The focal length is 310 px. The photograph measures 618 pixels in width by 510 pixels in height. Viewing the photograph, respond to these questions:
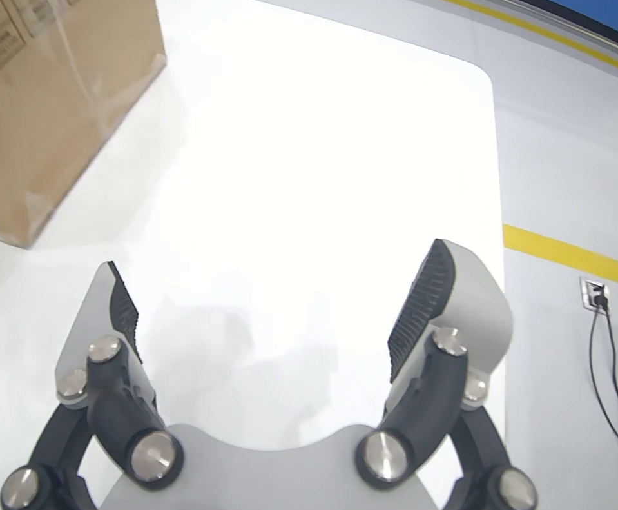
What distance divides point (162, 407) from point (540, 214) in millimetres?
1473

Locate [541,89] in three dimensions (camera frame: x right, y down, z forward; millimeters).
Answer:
(1231, -861, 1593)

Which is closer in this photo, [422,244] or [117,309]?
[117,309]

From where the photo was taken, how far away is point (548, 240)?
1.209 m

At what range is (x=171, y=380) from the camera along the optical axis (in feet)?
0.669

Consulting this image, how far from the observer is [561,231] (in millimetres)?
1239

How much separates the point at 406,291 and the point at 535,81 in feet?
6.580

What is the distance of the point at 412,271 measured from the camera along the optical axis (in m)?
0.260

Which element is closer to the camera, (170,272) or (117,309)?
(117,309)

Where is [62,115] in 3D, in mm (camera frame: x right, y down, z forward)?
(-175, -97, 198)

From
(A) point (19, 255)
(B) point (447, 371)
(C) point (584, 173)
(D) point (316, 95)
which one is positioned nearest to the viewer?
(B) point (447, 371)

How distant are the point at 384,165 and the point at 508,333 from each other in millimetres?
238

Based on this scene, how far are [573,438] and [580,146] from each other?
4.220 feet

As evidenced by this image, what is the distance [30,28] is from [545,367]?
1.318 meters

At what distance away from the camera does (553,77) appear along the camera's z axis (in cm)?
165.9

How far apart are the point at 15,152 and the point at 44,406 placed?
0.160 metres

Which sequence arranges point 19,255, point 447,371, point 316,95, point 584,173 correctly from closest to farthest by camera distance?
point 447,371, point 19,255, point 316,95, point 584,173

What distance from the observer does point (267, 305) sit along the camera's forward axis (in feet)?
0.760

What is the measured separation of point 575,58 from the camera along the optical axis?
1.789m

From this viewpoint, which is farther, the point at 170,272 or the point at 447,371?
the point at 170,272

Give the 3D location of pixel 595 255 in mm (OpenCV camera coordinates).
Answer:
(1108, 6, 1229)

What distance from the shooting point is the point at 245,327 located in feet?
0.733

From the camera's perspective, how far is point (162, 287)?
0.732 feet
